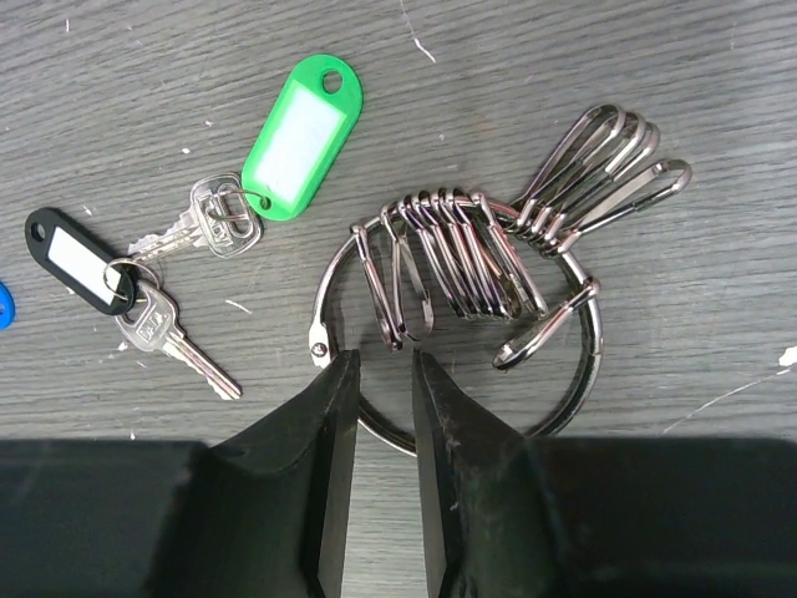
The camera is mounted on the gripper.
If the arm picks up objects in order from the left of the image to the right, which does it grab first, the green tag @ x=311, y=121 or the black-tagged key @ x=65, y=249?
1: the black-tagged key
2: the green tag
1
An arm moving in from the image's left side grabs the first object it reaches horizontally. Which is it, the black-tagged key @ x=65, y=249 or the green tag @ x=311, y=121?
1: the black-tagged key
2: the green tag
1
